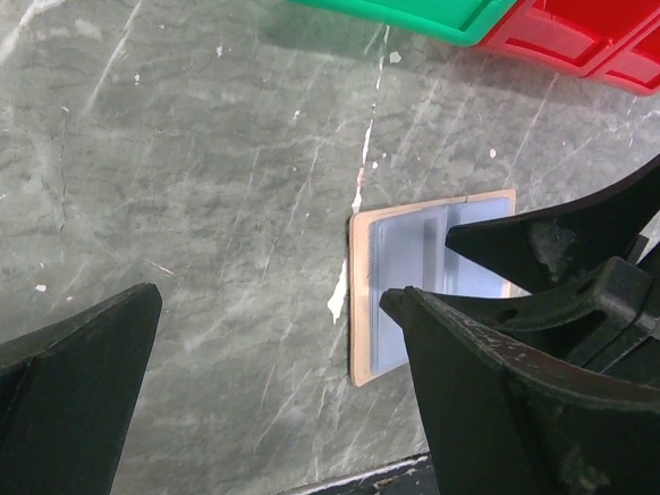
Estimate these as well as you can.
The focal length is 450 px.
Tell the distance of the fingers tips to the adjoining green bin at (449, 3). (in inches) Answer in a sentence.
Measured from the fingertips, the adjoining green bin is 6.2 in away.
